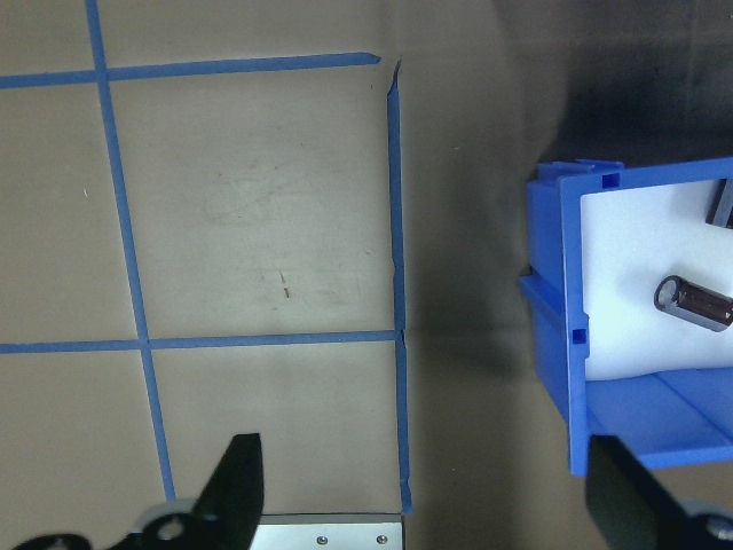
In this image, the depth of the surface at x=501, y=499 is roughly 52 cm.
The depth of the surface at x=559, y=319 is 36 cm.
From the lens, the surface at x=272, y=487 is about 53 cm away.
